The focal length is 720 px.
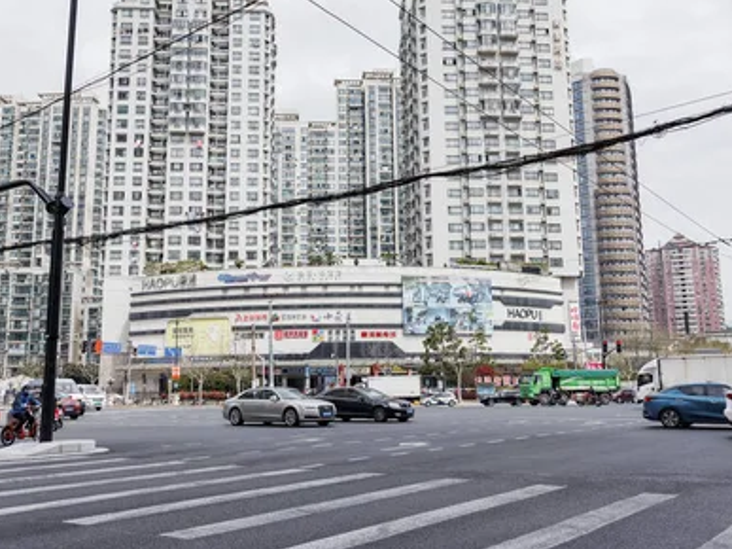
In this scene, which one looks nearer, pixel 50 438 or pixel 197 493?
pixel 197 493

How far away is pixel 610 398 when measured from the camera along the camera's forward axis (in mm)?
68691

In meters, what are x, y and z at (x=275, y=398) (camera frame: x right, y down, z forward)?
(-3.40, 4.61, 26.97)

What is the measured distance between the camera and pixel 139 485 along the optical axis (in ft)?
32.3

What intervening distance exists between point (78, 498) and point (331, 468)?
4529mm

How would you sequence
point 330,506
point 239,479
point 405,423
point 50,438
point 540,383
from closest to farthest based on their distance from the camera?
1. point 330,506
2. point 239,479
3. point 50,438
4. point 405,423
5. point 540,383

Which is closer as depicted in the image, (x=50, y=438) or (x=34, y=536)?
(x=34, y=536)

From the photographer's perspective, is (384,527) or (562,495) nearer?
(384,527)

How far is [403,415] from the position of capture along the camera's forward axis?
30005mm

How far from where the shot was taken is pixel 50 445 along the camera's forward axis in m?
15.5

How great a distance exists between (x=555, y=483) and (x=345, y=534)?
445 cm

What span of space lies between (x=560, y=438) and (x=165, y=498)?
1305cm

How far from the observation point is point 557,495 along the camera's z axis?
8858mm

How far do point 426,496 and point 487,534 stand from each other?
2.27m

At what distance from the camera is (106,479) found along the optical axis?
10588 mm

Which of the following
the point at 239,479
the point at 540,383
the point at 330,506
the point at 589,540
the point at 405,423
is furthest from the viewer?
the point at 540,383

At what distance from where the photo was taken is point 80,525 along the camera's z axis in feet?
22.6

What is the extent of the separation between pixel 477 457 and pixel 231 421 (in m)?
15.7

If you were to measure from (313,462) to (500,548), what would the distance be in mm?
7573

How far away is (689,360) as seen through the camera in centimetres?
4531

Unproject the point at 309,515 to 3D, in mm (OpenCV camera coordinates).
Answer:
(-578, 2428, 7369)

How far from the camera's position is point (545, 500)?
27.6 ft

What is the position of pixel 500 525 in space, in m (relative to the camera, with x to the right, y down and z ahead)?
(1.24, 2.34, 6.91)
